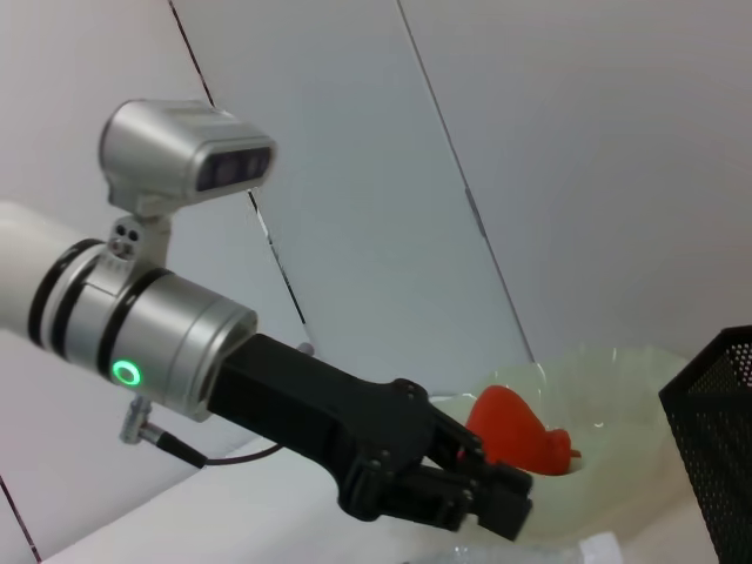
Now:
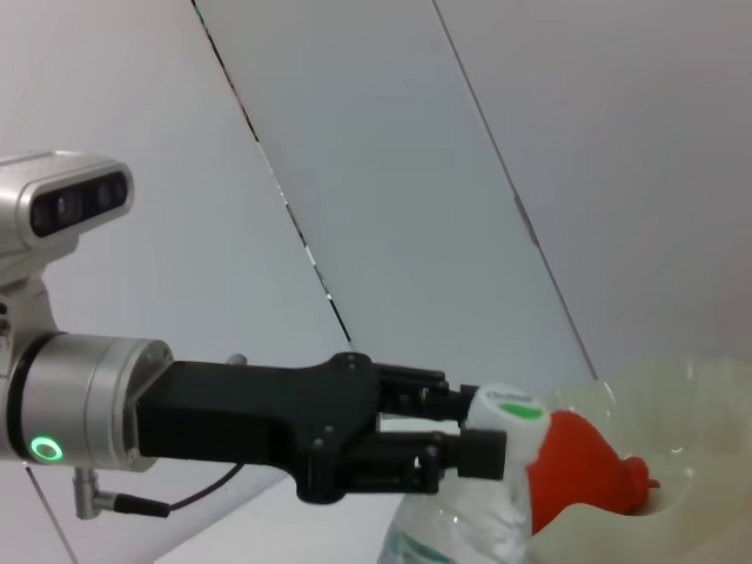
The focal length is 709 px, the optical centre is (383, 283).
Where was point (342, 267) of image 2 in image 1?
[300, 249]
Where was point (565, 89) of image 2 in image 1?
[515, 93]
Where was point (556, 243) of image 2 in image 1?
[501, 235]
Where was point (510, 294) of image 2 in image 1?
[458, 281]
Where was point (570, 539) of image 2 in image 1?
hidden
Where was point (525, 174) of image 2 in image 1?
[476, 169]
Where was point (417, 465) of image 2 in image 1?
moved
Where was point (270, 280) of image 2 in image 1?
[229, 258]
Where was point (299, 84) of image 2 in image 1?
[265, 69]
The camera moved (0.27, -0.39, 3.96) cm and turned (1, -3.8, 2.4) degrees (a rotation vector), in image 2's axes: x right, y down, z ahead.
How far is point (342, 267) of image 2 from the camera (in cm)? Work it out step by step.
Match in image 1: (300, 249)
Lens distortion: small
With the camera's turn undone = (300, 249) rotated by (-1, 3.8, -2.4) degrees = (346, 264)
Disparity in x = 346 − 342 = 4 px, too small to triangulate
Estimated depth ≈ 89.2 cm
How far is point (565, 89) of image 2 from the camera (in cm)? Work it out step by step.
Match in image 1: (515, 93)
Lens distortion: small
With the camera's turn undone = (515, 93) rotated by (-1, 3.8, -2.4) degrees = (556, 97)
Disparity in x = 556 − 565 = -9 px, too small to triangulate
Estimated depth ≈ 53.7 cm
